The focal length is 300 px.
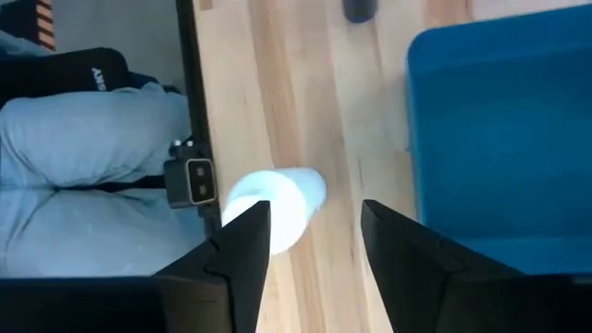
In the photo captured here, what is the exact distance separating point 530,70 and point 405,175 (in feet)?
0.46

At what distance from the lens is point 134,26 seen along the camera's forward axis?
121.6 cm

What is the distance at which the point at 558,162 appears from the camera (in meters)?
0.26

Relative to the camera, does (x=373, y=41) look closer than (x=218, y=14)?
Yes

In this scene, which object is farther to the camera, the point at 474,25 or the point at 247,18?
the point at 247,18

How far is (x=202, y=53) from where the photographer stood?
32.7 centimetres

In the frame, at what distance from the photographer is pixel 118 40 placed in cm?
123.3

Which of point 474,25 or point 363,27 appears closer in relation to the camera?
point 474,25

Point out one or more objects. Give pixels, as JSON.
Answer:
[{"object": "white bottle", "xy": [276, 205]}]

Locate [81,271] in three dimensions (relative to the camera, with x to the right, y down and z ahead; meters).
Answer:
(-0.445, 0.224, 0.624)

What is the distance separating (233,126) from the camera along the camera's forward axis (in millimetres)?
320

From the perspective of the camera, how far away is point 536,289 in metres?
0.04

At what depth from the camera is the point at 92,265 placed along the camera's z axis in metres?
0.63

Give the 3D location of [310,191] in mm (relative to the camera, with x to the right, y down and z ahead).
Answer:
(11, 18, 205)

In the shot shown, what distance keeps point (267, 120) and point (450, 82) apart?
178 millimetres

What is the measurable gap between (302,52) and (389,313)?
271mm

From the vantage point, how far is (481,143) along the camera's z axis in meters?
0.27

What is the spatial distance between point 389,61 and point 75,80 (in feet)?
2.25
